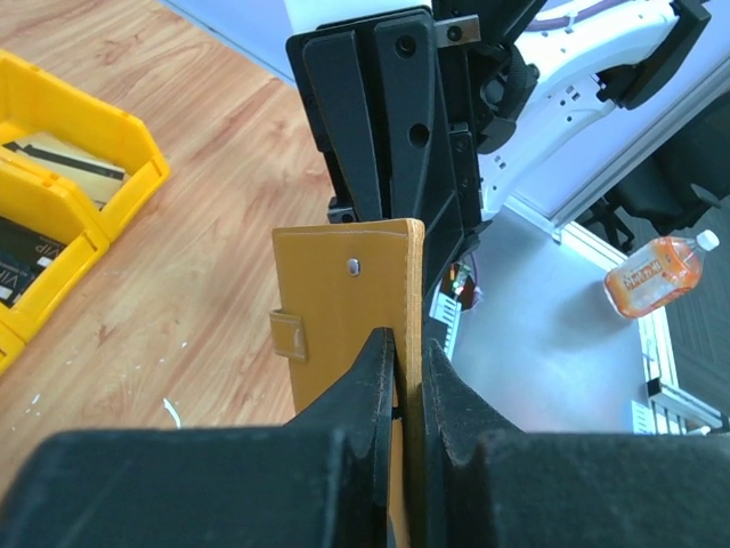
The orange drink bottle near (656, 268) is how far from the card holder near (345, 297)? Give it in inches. around 31.1 inches
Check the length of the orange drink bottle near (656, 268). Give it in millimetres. around 200 millimetres
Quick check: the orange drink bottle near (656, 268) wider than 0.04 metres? yes
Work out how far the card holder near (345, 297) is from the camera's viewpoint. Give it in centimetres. around 18.2 centimetres
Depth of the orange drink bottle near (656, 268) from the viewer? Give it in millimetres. around 839 millimetres
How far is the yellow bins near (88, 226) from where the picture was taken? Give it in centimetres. around 45.4 centimetres
